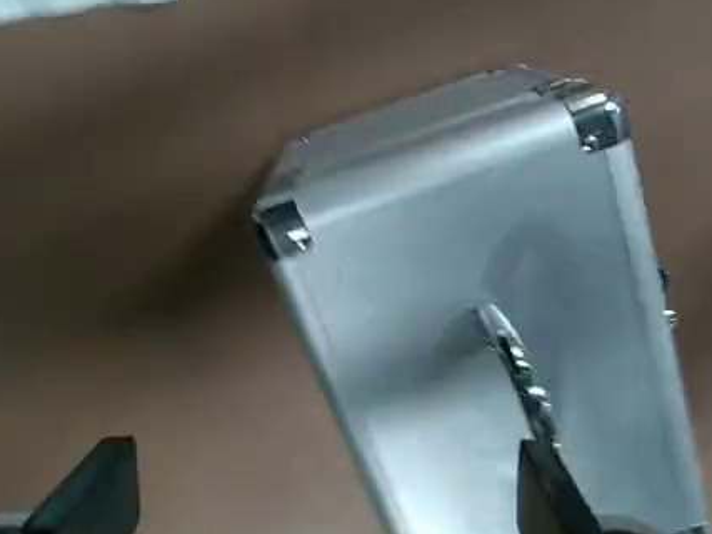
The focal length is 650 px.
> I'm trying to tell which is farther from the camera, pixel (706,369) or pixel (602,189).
Pixel (706,369)
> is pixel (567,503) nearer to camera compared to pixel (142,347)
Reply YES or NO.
YES
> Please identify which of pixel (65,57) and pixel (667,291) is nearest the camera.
Pixel (65,57)
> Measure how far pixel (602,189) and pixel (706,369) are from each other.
Approximately 29.0 centimeters
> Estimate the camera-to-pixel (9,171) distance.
Approximately 40.4 centimeters
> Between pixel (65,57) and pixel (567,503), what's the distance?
Approximately 37.6 centimeters
